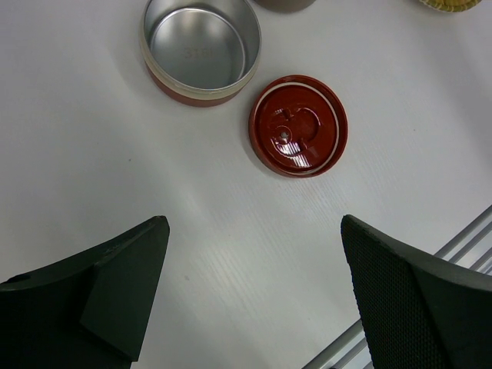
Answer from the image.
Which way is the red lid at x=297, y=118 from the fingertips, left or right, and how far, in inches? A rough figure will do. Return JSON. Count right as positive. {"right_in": 2}
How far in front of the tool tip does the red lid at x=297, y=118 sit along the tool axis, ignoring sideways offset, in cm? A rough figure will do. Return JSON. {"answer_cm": 20}
